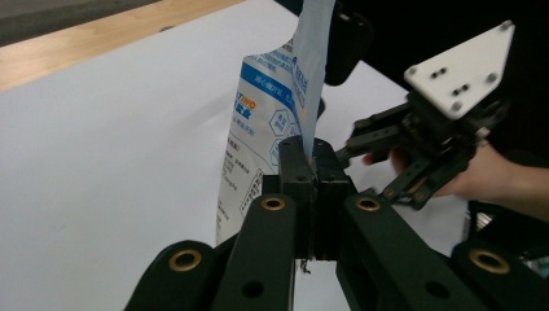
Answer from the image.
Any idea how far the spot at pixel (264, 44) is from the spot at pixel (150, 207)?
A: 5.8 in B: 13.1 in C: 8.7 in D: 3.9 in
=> B: 13.1 in
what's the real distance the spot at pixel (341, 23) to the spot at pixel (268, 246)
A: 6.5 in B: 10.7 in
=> B: 10.7 in
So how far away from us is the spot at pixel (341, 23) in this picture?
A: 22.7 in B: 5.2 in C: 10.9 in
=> C: 10.9 in
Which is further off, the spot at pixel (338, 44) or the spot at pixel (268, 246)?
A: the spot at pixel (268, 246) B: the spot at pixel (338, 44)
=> B: the spot at pixel (338, 44)
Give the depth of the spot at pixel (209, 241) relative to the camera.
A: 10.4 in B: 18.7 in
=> A: 10.4 in
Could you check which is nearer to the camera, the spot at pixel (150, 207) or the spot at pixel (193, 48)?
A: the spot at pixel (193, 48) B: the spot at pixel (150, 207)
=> B: the spot at pixel (150, 207)
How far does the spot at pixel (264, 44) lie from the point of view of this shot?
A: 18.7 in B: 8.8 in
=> A: 18.7 in
